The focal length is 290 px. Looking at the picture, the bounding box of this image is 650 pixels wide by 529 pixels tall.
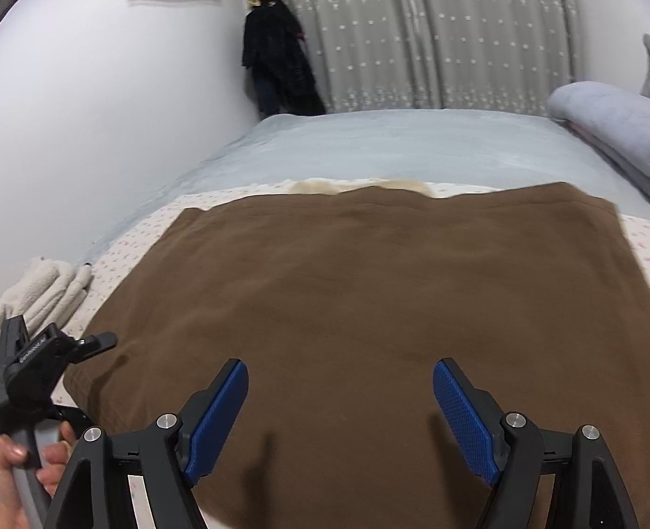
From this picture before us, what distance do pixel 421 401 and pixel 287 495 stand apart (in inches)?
3.55

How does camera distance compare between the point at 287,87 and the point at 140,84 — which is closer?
the point at 140,84

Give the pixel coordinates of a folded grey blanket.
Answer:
[620,139]

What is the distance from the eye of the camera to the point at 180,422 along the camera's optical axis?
0.07 metres

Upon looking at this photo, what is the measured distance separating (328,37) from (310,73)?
1.151 ft

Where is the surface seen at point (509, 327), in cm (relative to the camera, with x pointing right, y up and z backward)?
(12.0, -4.0, -15.8)

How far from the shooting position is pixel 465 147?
0.57 m

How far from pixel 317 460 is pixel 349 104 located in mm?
2391

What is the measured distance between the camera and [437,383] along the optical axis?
10.6cm

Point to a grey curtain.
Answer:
(433, 26)

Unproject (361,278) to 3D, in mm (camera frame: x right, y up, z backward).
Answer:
(28, -11, -224)

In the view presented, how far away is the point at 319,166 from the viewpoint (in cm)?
60.6

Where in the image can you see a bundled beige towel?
(35, 294)

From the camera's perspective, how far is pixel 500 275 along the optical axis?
0.19 m

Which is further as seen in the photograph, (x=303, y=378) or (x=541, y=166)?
(x=541, y=166)

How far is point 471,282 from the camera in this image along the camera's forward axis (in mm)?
193

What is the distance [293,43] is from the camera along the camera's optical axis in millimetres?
1659

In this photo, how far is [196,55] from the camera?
1409 millimetres

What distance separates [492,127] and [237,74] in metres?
1.90

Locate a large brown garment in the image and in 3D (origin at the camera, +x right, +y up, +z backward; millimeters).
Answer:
[363, 312], at (27, -33, -199)

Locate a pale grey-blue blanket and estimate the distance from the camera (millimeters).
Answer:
(386,143), 672 millimeters

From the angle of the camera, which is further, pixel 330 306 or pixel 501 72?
pixel 501 72
